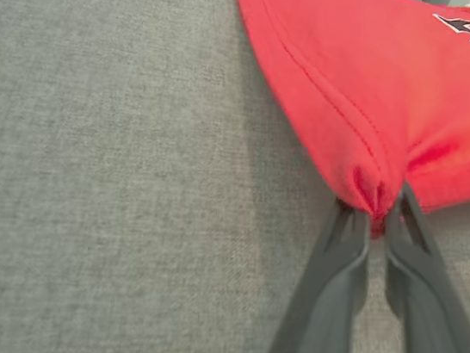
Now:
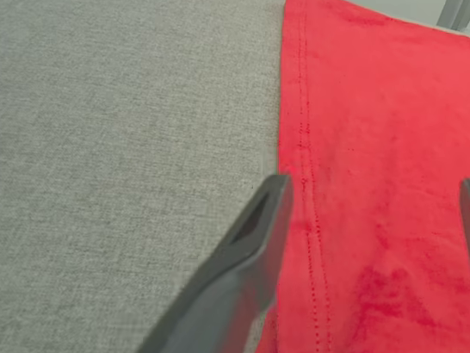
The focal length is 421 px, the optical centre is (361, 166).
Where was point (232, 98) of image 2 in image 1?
[91, 262]
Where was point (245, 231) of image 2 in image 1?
on the gripper
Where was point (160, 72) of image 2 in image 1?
out of view
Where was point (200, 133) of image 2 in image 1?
out of view
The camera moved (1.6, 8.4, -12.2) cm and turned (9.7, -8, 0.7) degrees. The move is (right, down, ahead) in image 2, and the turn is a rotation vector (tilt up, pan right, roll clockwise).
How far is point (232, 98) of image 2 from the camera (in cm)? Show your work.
Same point in image 1: (91, 262)
Lens distortion: small
Corrected for the turn = (91, 262) rotated by (-9.7, 8, -0.7) degrees = (158, 333)
Parallax in y = 333 - 98 = 235 px
Pixels from centre = 333 - 166 = 167 px
Depth = (focal length × move down - pixels from centre × move ahead) / parallax = (421 × 8.4 - 167 × (-12.2)) / 235 = (3536.4 - (-2037.4)) / 235 = 5573.8 / 235 = 23.7 cm
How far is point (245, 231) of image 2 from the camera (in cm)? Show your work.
Same point in image 1: it moves with the camera, so can't triangulate
Depth by eye ≈ 8.7 cm
